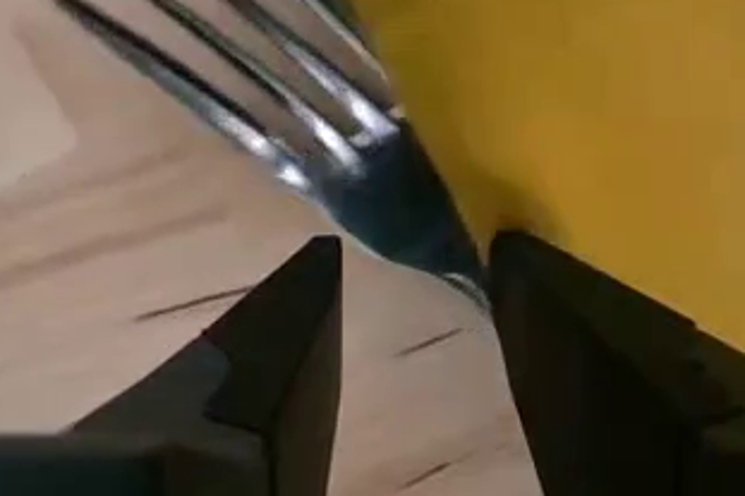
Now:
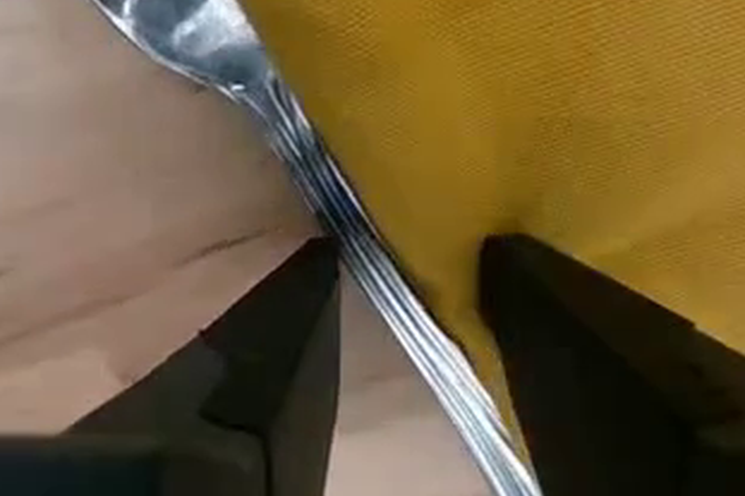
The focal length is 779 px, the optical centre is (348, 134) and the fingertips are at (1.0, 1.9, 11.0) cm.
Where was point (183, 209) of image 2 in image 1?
[413, 441]
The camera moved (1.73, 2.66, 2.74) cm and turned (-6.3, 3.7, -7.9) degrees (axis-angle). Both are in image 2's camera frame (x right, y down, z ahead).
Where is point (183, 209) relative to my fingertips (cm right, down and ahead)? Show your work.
Match in image 1: (413, 441)
Lens distortion: small
With the camera's turn undone = (413, 441) rotated by (6.3, -3.7, 7.9) degrees = (326, 348)
Disparity in x = 326 - 183 = 143 px
Pixels from centre = 326 - 348 = -22 px
Depth = (focal length * move right - pixels from centre * move ahead) / disparity = (779 * 1.73 - (-22) * 2.74) / 143 = (1347.67 - (-60.28)) / 143 = 1407.95 / 143 = 9.8 cm
Right of the camera = (x - centre x) * depth / focal length = (183 - 348) * 9.8 / 779 = -2.1 cm
Down from the camera = (y - centre y) * depth / focal length = (209 - 134) * 9.8 / 779 = 0.9 cm
From the fingertips = (right, down, depth) - fingertips = (-2.1, 0.9, 9.8) - (1.0, 1.9, 11.0) = (-3.1, -1.0, -1.2) cm
Between the fingers? maybe
